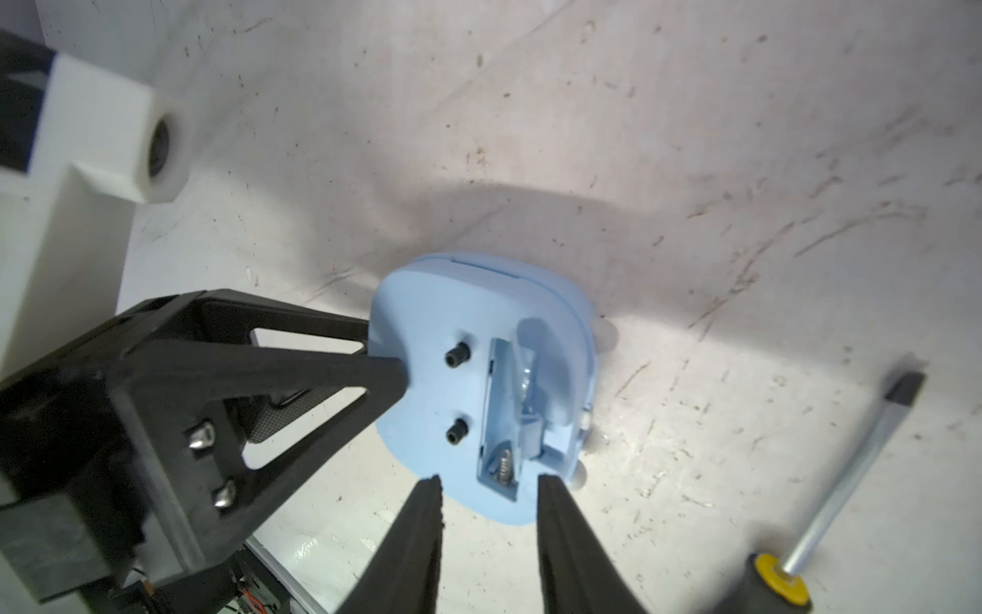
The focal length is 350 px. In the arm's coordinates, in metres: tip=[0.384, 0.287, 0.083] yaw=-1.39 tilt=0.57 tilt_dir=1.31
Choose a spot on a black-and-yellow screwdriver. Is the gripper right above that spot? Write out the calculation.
Black-and-yellow screwdriver: at (772, 591)
Going straight down, the gripper lands at: (522, 447)
Offset right in the picture ≈ 0.077 m
Offset up in the picture ≈ -0.041 m
Picture right, in the arm's axes = (cos(yaw), sin(yaw)) = (cos(-1.39), sin(-1.39)) = (0.180, -0.984)
Picture up, in the arm's axes = (-sin(yaw), cos(yaw)) = (0.984, 0.180)
Move = offset right * picture right + offset up * picture up = 0.077 * (0.180, -0.984) + (-0.041) * (0.984, 0.180) = (-0.026, -0.083) m
Target = tip + move = (0.384, 0.287) + (-0.026, -0.083) = (0.358, 0.204) m
Length of the move = sqrt((-0.026)^2 + (-0.083)^2) = 0.087 m
Lined up (within 0.02 m)? 0.087 >= 0.02, so no
